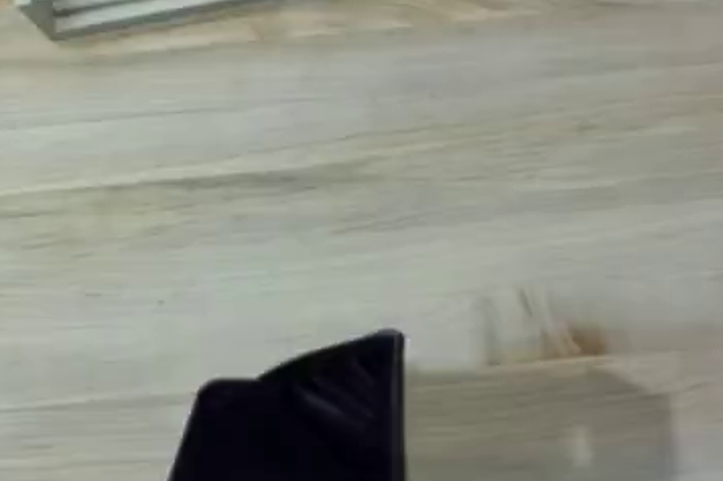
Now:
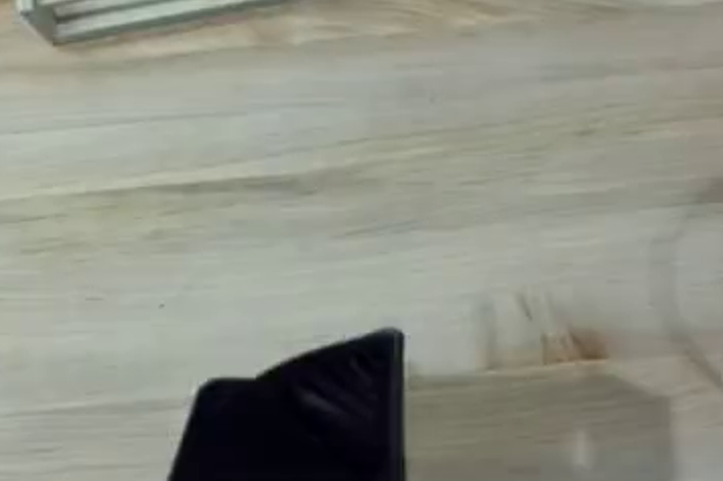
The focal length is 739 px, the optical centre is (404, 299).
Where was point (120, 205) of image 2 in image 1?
[119, 201]
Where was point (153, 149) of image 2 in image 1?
[152, 144]
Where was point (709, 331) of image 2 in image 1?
[709, 328]
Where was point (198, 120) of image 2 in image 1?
[197, 116]
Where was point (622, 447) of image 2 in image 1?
[622, 443]
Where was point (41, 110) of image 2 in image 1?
[40, 106]
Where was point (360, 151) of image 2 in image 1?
[360, 146]
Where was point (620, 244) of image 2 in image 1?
[620, 240]
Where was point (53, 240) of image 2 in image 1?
[52, 236]
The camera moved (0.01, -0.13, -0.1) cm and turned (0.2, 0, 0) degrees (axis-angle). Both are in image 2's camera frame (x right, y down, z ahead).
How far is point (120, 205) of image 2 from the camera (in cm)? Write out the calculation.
Match in image 1: (119, 201)
Lens distortion: small
Corrected for the turn = (119, 201) rotated by (-0.2, 0, 0) degrees = (119, 204)
Shift in x = 119 - 120 = -1 px, too small to triangulate
Depth by eye ≈ 48.7 cm
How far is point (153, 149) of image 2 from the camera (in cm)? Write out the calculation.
Match in image 1: (152, 144)
Lens distortion: small
Corrected for the turn = (152, 144) rotated by (-0.2, 0, 0) degrees = (152, 147)
Shift in y = 147 - 149 = -2 px, too small to triangulate
Depth by eye ≈ 49.5 cm
